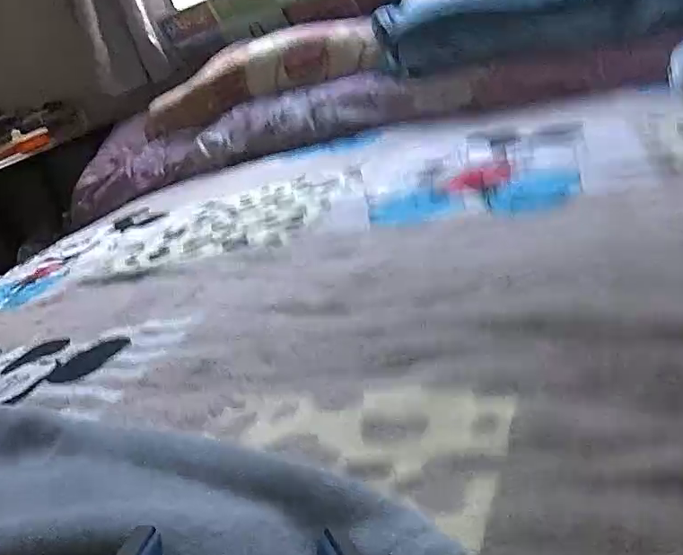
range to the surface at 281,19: 62.8 in.
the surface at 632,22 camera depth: 38.1 in.
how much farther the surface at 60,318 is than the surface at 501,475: 15.2 in.
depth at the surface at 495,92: 41.0 in.
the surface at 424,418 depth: 10.2 in.
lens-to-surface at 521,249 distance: 15.6 in.
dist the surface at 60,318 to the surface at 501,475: 19.8 in.
